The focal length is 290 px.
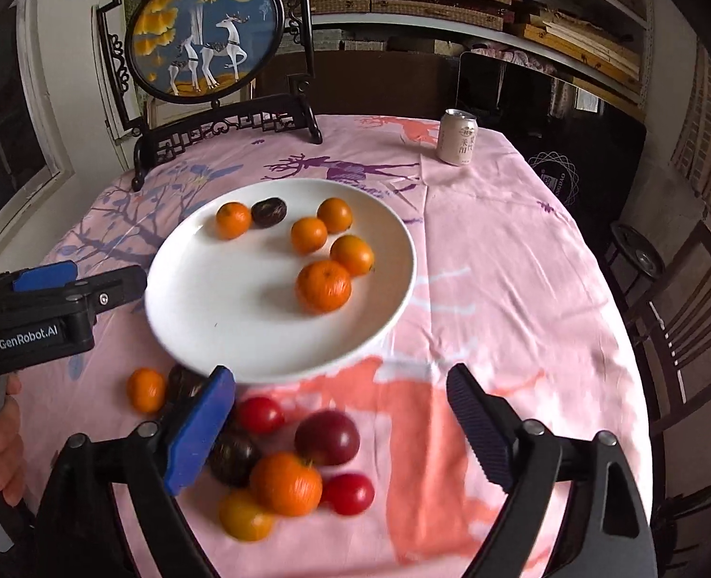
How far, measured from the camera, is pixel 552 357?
215 millimetres

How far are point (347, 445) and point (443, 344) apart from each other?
11.7 centimetres

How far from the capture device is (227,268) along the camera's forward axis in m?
0.277

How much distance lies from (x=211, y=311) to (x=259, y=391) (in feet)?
0.300

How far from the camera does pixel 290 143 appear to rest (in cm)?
49.5

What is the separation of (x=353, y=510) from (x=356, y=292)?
0.578ft

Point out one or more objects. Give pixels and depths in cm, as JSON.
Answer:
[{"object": "large orange mandarin", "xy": [286, 484], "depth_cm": 13.0}, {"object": "pink printed tablecloth", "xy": [513, 274], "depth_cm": 27.8}]

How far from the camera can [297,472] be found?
13.7 cm

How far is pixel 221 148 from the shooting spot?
1.644ft

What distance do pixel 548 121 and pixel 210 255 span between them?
2.635m

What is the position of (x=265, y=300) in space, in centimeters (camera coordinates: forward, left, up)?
(25.3, 8.0, -1.0)

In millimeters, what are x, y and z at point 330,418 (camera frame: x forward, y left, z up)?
(161, 14, -77)

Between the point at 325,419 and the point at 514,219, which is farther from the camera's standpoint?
the point at 514,219

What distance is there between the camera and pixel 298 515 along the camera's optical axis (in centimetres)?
12.9

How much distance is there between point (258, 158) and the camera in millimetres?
456

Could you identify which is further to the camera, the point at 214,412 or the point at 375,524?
the point at 375,524

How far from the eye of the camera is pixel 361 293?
256 mm
